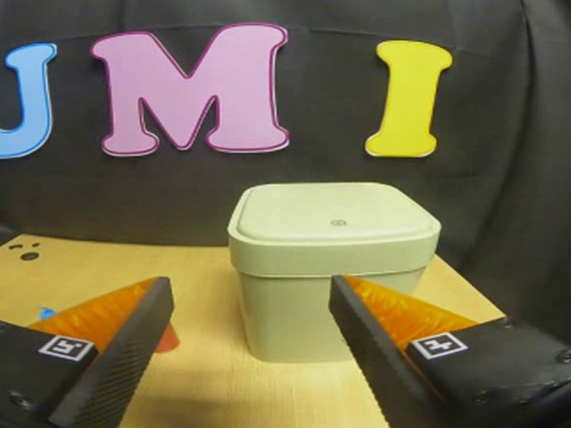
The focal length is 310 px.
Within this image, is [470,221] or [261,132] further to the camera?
[470,221]

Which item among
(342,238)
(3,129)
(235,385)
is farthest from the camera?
(3,129)

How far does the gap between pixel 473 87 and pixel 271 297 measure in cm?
65.7

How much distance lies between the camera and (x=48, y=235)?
652mm

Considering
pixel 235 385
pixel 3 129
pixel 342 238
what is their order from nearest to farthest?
pixel 342 238 → pixel 235 385 → pixel 3 129

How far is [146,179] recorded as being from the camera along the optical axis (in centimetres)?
57.7

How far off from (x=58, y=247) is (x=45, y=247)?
4.4 centimetres

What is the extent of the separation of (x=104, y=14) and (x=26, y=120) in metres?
0.316

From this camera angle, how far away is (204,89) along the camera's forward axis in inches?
19.03

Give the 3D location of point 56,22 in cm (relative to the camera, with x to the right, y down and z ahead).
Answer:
(-44.7, -42.2, 33.0)

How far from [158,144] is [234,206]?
0.709 feet

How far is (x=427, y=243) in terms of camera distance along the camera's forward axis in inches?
10.54

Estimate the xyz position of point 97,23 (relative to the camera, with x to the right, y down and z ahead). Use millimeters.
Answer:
(-342, -397, 361)

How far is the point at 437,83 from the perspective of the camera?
51.7cm

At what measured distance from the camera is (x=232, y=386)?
34.8 centimetres

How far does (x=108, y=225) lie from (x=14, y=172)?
31.3 centimetres

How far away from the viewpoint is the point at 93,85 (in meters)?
0.437

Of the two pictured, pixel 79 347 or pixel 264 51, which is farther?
pixel 264 51

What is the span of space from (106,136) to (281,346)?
1.744ft

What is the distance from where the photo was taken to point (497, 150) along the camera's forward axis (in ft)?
2.058

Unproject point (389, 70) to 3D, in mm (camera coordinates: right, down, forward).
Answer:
(214, -306, 497)

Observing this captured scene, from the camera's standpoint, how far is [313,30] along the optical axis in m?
0.441

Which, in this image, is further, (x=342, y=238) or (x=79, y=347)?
(x=342, y=238)
